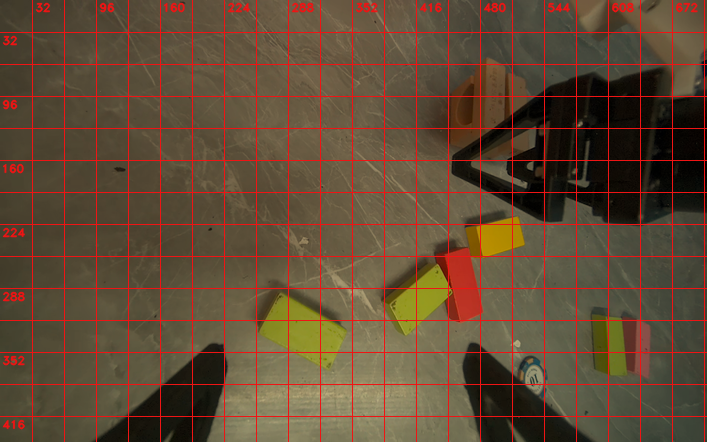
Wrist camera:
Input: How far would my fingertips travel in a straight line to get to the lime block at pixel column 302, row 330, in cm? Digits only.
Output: 10
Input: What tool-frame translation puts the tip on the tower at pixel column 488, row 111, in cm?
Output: right 14, then up 7, then forward 18
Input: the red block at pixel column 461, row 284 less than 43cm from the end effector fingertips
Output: yes
